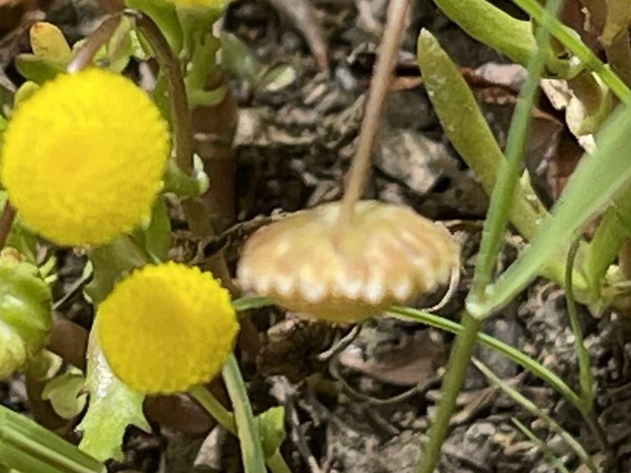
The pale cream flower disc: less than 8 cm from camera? No
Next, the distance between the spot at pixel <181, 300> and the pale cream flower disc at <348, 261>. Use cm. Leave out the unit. 0.9
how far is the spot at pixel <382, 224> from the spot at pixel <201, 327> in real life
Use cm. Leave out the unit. 1.1
